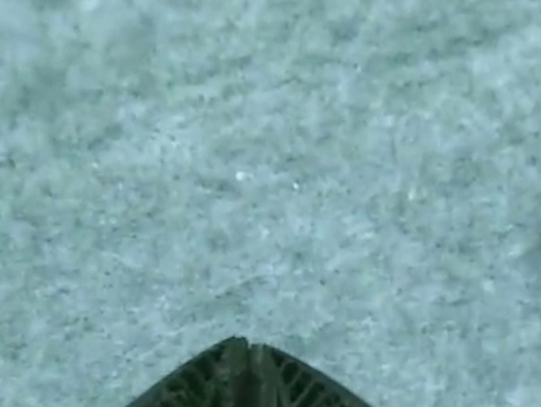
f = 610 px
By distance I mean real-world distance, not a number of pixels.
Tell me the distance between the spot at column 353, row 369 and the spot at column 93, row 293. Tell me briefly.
Straight line: 6.0 centimeters.
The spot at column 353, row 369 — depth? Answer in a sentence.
I'd estimate 13.0 centimeters.
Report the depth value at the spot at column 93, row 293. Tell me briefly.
Depth: 13.7 centimeters.
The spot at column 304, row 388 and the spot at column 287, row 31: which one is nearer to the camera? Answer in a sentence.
The spot at column 304, row 388 is nearer.
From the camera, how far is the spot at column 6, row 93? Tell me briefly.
14.1 centimeters, roughly.
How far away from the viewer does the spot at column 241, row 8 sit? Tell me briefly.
Somewhere near 13.4 centimeters.
